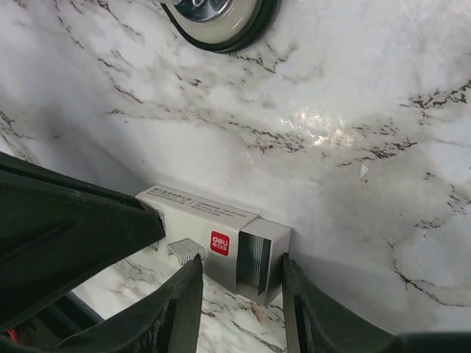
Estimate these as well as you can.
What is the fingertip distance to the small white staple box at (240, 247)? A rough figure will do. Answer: About 1 centimeter
